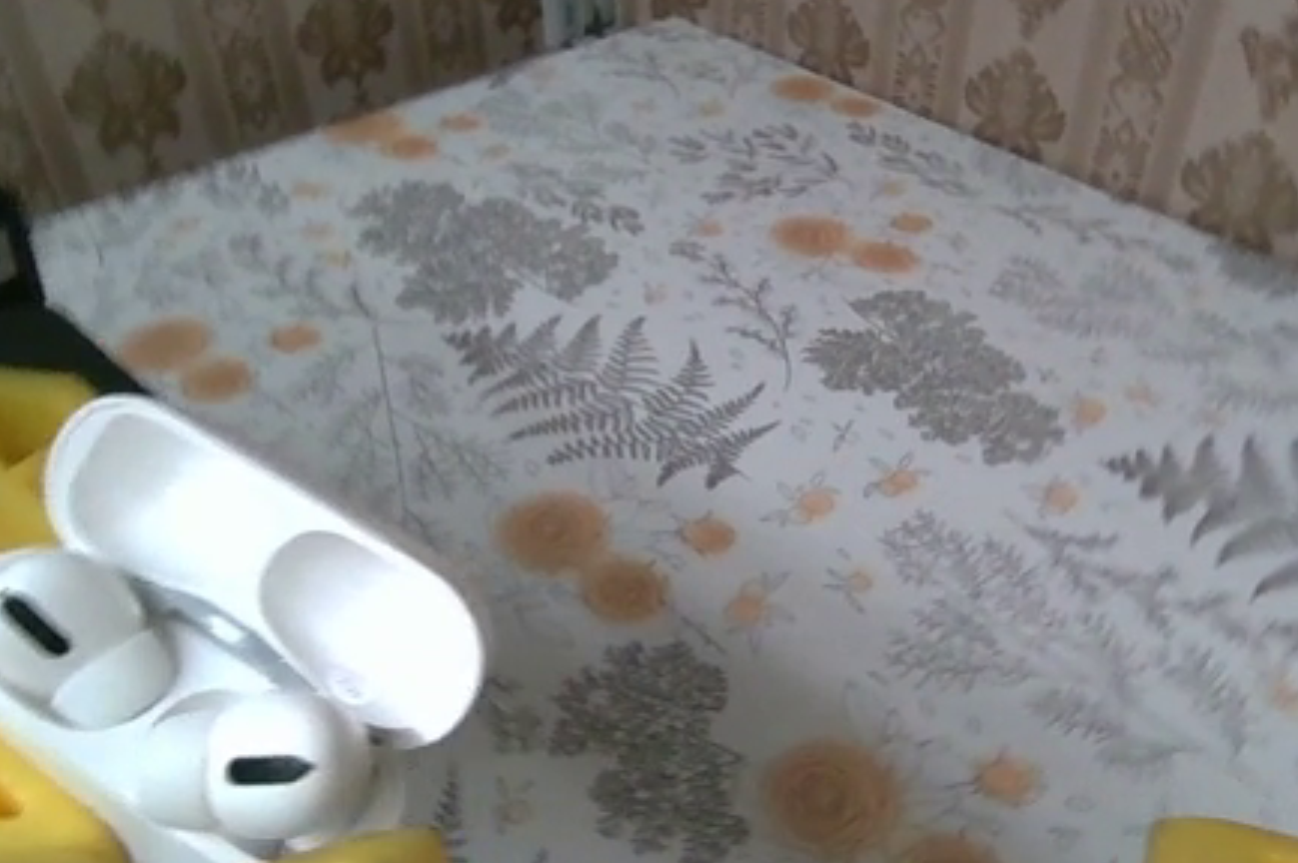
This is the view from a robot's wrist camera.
I need the width of the lid seen at (148, 492).

approximately 1.8 centimetres

Please tell me how long the lid seen at (148, 492) is.

approximately 5.8 centimetres

How far from the lid seen at (148, 492) is the white earbud seen at (61, 630)?

approximately 1.9 centimetres

